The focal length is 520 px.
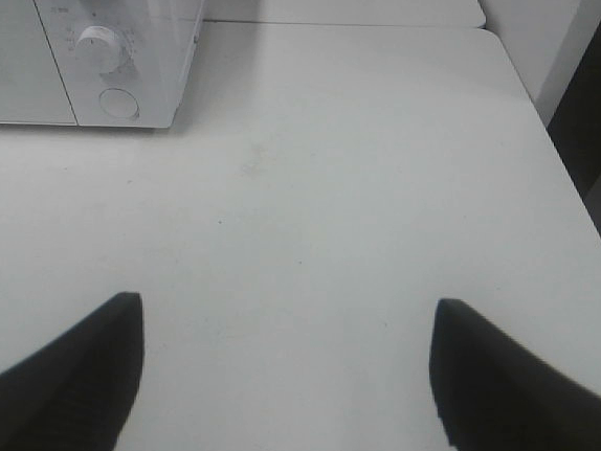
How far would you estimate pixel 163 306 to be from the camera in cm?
40.4

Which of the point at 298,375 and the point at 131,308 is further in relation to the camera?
the point at 298,375

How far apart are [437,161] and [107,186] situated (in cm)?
31.9

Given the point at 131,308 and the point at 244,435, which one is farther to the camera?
the point at 244,435

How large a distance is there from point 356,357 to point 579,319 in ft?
0.578

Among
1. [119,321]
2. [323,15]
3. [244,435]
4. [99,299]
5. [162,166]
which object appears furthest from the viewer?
[323,15]

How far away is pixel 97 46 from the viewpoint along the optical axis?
43.3cm

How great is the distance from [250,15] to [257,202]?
13.54 inches

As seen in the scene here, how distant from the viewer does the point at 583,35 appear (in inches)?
20.85

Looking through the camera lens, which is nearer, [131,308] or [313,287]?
[131,308]

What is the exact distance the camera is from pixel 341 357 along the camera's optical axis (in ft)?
1.247

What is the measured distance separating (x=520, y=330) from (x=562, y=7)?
34.7cm

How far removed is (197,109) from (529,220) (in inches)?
13.80

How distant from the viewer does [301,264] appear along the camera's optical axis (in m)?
0.433

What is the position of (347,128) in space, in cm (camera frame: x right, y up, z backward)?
(4.9, 10.3, -54.9)

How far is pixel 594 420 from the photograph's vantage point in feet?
0.253

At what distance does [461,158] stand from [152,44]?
0.313m

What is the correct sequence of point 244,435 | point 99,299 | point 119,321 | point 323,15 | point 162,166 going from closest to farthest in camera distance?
point 119,321 < point 244,435 < point 99,299 < point 162,166 < point 323,15

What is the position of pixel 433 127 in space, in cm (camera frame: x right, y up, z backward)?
(14.2, 10.5, -55.6)

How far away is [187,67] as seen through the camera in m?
0.580

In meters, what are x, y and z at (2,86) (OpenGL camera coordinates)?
(-0.278, 0.130, -0.483)

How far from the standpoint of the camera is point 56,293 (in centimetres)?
40.9

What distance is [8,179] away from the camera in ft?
1.597
